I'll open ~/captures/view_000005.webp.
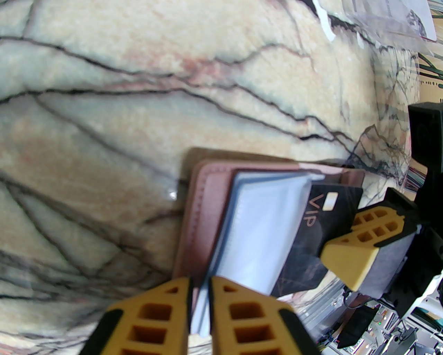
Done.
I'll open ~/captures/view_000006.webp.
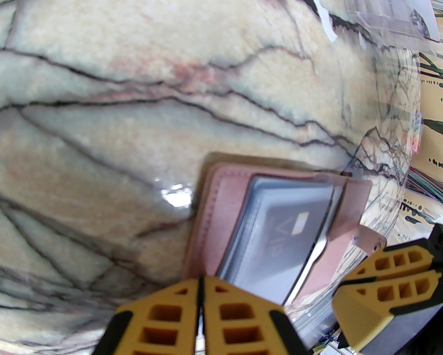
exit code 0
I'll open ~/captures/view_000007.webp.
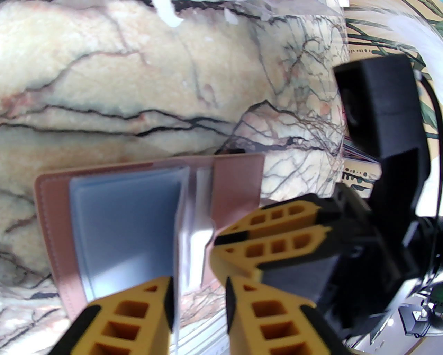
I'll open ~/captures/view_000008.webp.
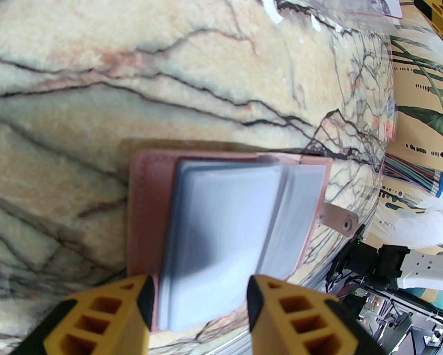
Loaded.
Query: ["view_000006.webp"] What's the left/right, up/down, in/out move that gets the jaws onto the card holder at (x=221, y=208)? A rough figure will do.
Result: Right: 0.01 m, up: 0.04 m, forward: 0.00 m.
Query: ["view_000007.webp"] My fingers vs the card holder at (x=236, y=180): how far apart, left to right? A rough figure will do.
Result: Right: 0.03 m.
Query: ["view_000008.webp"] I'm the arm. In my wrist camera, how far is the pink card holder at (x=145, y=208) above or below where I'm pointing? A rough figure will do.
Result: Up: 0.03 m.
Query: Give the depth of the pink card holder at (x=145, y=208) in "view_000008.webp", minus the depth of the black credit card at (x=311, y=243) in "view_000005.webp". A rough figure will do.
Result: -0.04 m.
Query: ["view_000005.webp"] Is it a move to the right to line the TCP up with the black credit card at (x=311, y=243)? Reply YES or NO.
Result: YES.
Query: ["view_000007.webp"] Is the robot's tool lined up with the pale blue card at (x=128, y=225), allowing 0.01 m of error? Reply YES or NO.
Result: NO.
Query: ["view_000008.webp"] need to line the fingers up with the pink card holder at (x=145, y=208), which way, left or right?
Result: Left.
